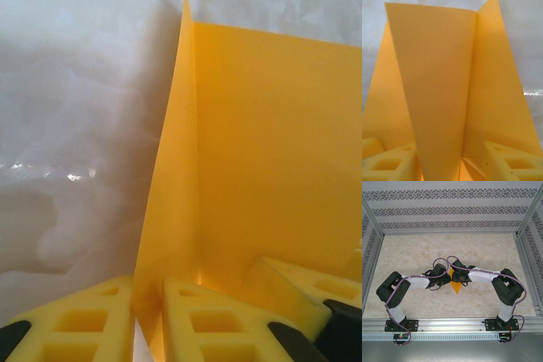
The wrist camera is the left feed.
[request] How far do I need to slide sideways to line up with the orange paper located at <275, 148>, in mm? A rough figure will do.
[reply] right by 43 millimeters
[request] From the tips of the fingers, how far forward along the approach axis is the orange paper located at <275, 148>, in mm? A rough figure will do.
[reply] 28 millimeters
